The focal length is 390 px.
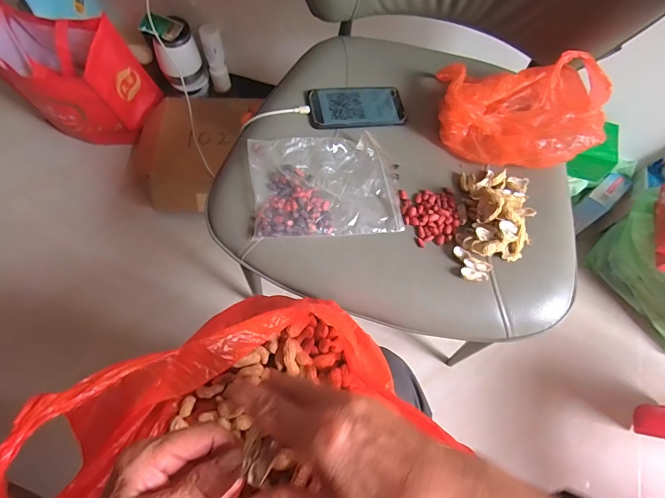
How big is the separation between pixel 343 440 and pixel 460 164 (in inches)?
17.09

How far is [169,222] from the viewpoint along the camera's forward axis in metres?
0.932

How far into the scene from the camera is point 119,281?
948mm

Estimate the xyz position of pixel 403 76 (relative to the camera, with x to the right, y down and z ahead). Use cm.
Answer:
(11.0, -26.7, 60.6)

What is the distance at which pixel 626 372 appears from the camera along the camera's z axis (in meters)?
0.846

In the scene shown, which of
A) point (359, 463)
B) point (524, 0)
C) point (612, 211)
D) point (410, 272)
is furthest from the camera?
point (612, 211)

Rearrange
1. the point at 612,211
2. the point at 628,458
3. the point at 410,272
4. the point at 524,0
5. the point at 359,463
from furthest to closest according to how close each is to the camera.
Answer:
the point at 612,211 → the point at 628,458 → the point at 524,0 → the point at 410,272 → the point at 359,463

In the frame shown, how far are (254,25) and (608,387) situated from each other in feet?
3.676

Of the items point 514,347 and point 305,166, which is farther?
point 514,347

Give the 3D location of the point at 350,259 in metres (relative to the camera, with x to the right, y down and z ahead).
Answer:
(0.023, 0.013, 0.484)

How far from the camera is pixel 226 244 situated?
19.22 inches

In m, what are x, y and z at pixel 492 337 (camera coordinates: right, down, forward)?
(0.191, 0.105, 0.466)

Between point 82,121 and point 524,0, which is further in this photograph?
point 82,121

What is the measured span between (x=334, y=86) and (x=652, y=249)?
2.180 feet

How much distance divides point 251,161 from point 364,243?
0.175m

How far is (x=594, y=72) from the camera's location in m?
0.502

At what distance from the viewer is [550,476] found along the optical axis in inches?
29.42

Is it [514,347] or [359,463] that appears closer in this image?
[359,463]

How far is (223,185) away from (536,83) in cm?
43.6

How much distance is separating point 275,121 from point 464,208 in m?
0.281

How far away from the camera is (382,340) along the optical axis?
0.853 m

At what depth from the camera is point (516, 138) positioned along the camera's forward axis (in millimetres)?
514

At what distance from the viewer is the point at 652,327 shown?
0.868m
